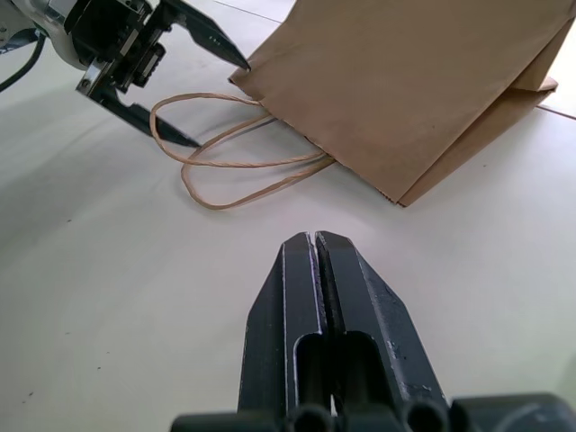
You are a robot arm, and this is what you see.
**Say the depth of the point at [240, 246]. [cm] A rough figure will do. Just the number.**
20

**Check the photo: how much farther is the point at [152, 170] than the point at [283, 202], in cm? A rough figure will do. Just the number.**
4

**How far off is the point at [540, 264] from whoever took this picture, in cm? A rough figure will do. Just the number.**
17

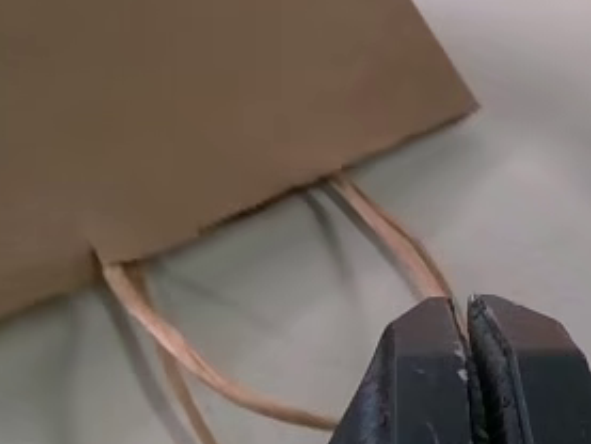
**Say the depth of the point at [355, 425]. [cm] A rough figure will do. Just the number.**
7

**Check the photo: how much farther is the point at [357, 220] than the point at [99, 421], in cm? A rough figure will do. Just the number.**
5

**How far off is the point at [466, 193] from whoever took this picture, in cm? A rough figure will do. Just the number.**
27

